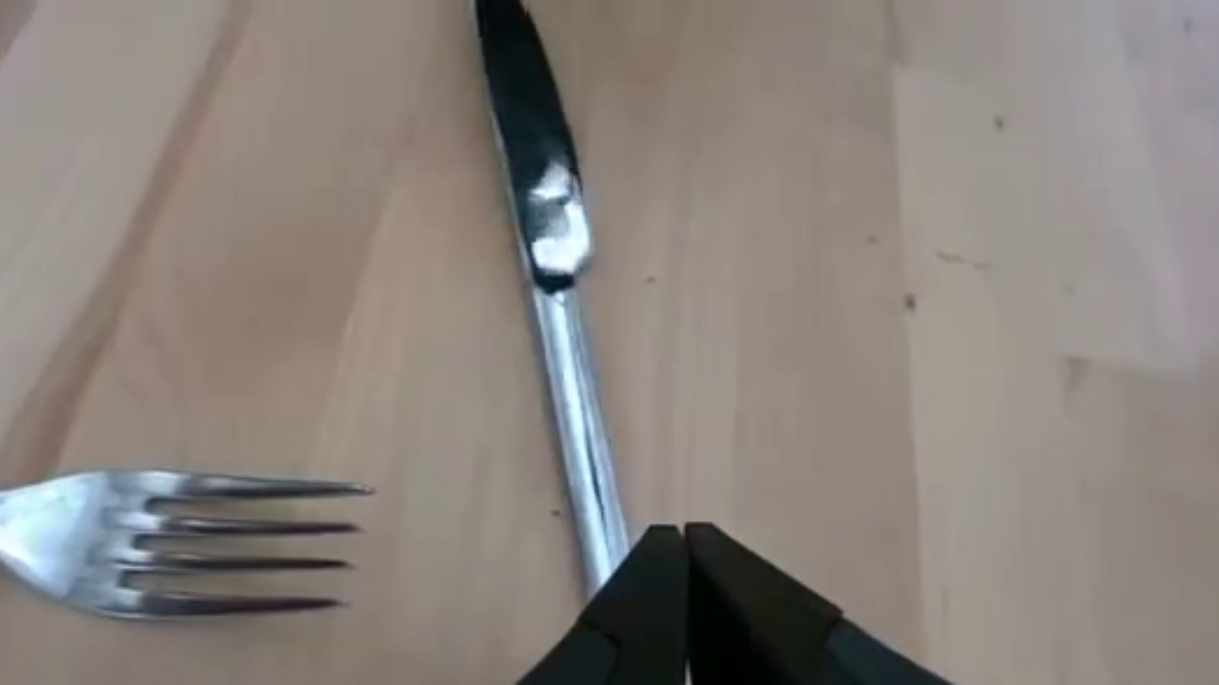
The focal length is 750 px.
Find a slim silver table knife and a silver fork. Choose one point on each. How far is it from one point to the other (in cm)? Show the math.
Slim silver table knife: pixel (537, 147), depth ≈ 19.2 cm
Silver fork: pixel (71, 527), depth ≈ 13.7 cm
Difference across the image ≈ 12.1 cm
Depth difference = 19.2 − 13.7 = 5.5 cm
Straight-line distance = √(difference across the image² + depth difference²) = √(12.1² + 5.5²) = 13.3 cm
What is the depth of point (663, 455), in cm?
16.9
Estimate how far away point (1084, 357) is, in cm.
20.7
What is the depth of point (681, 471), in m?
0.168
